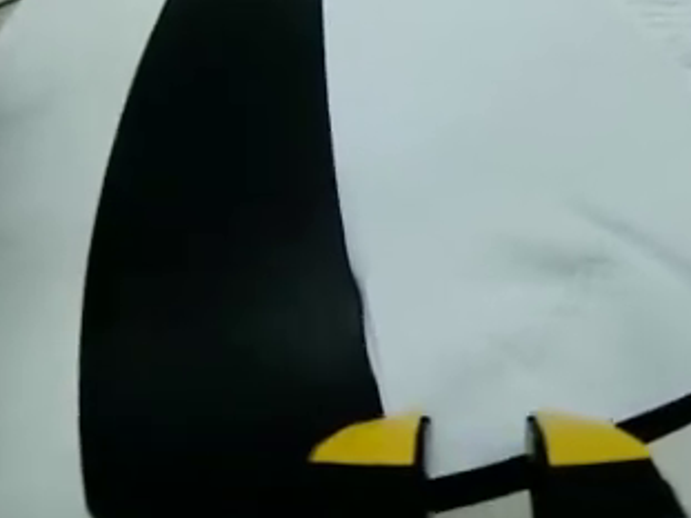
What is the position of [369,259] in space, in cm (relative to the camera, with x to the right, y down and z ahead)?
(0.9, 0.0, 16.5)

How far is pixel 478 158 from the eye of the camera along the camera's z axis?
0.596 ft

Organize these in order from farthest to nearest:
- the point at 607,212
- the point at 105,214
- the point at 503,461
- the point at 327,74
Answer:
the point at 327,74, the point at 105,214, the point at 607,212, the point at 503,461

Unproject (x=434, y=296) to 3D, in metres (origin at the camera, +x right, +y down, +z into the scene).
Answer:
(0.029, 0.013, 0.155)

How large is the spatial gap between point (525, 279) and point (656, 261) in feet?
0.178

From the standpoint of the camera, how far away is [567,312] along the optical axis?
5.73 inches

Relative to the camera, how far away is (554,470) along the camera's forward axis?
0.081m

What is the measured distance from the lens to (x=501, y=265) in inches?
6.20

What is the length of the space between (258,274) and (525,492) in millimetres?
116

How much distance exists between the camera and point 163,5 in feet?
0.887

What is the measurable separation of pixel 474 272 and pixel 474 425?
53mm

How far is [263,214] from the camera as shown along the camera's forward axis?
18.2 centimetres

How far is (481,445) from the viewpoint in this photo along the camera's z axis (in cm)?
13.0

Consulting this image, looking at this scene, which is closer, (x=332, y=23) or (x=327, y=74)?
(x=327, y=74)

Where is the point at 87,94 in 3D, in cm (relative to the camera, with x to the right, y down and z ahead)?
(-15.7, -8.5, 23.2)

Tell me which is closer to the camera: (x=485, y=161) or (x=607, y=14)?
(x=485, y=161)

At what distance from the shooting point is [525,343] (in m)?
0.143

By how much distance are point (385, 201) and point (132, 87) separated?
0.530 ft

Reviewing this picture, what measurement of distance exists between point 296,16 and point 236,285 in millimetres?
166

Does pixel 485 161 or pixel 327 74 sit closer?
pixel 485 161

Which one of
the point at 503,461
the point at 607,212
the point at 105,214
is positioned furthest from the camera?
the point at 105,214

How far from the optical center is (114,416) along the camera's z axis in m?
0.148
